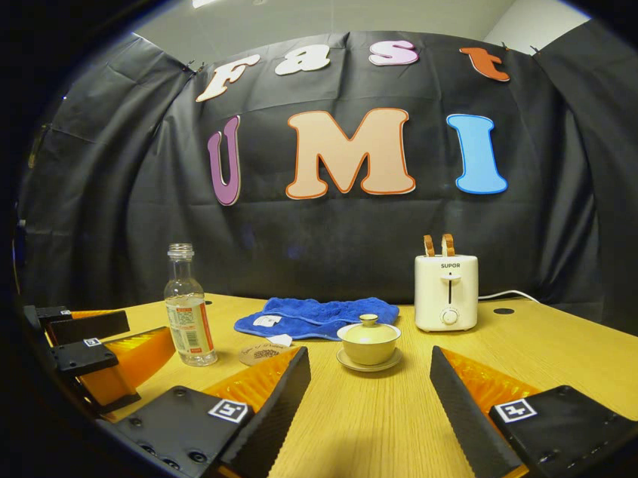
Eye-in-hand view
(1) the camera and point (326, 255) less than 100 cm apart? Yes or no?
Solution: Yes
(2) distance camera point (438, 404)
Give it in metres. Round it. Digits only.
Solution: 0.18
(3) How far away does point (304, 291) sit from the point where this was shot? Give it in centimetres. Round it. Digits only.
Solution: 75
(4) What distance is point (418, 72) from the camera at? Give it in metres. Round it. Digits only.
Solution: 0.61
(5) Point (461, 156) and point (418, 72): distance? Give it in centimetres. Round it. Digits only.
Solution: 42
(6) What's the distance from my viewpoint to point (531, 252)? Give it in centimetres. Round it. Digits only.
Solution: 50
